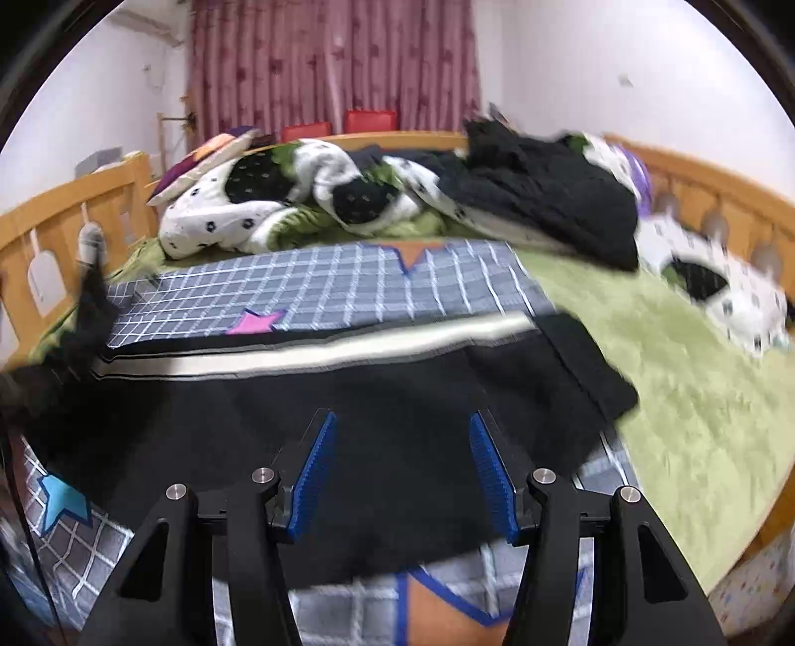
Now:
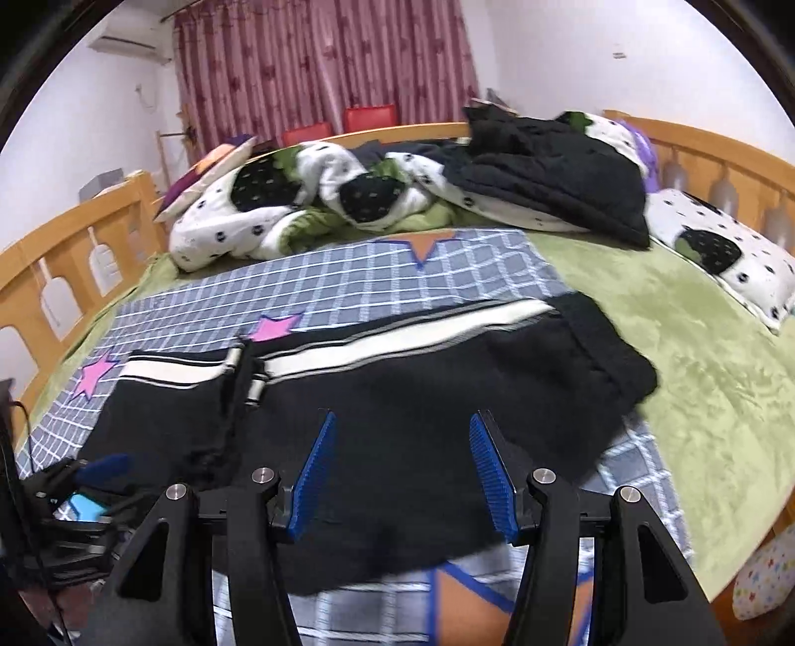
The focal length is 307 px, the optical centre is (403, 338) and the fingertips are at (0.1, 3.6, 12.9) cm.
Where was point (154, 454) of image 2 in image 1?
[134, 442]
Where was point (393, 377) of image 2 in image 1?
[374, 381]
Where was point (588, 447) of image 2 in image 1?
[565, 462]
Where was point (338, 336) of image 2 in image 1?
[320, 336]
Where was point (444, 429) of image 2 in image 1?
[423, 438]
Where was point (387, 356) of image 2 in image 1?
[369, 361]
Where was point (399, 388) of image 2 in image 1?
[379, 394]
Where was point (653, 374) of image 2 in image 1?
[633, 395]
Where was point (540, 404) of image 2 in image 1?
[520, 418]
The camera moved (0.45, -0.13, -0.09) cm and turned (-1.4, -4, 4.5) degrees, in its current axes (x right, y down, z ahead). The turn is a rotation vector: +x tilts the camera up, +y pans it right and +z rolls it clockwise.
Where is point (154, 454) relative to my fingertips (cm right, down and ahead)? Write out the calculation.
Same point in image 1: (134, 442)
Lens distortion: too large to triangulate
Depth ~ 20.7 cm
Right of the camera ~ -24.0 cm
Down from the camera ~ 11.3 cm
From the fingertips = (right, down, depth) - fingertips = (-24.0, 11.3, 20.7) - (0.1, 3.6, 12.9) = (-24.1, 7.7, 7.8) cm
If I closed now, would that point be between the fingertips? no
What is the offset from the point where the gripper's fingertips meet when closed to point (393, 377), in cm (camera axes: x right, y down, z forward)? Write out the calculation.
Same point in image 1: (374, 381)
Lens distortion: small
With the camera's turn undone = (374, 381) rotated by (1.4, 4, -4.5) degrees = (399, 375)
Parallax in x = 399 - 393 = 6 px, too small to triangulate
Depth ~ 28.3 cm
Right of the camera = (x - centre x) * depth / focal length = (393 - 403) * 28.3 / 307 = -0.9 cm
Down from the camera = (y - centre y) * depth / focal length = (377 - 338) * 28.3 / 307 = 3.6 cm
From the fingertips = (right, down, depth) - fingertips = (-0.9, 3.6, 28.3) - (0.1, 3.6, 12.9) = (-1.0, 0.0, 15.4) cm
If I closed now, would that point be between the fingertips? no
